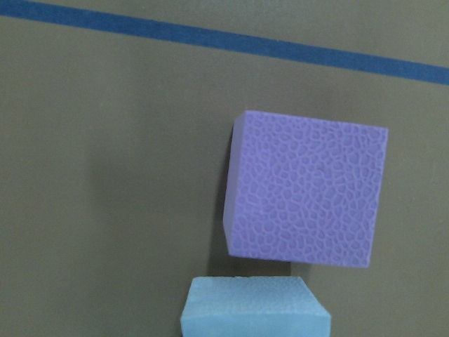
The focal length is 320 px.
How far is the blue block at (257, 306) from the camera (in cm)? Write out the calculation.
True size ≈ 6.0 cm
Endpoints: (184, 306), (323, 306)
Apparent size = 323 - 184 = 139 px
Distance = focal length · true size / apparent size = 320 · 6.0 / 139 = 13.8 cm
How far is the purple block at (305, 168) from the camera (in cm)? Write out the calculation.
True size ≈ 5.9 cm
Endpoints: (294, 261), (312, 119)
Apparent size = √((312 - 294)² + (261 - 119)²) = 143 px
Distance = focal length · true size / apparent size = 320 · 5.9 / 143 = 13.2 cm
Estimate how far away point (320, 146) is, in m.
0.133
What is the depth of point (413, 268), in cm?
20.6
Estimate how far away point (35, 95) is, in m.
0.182
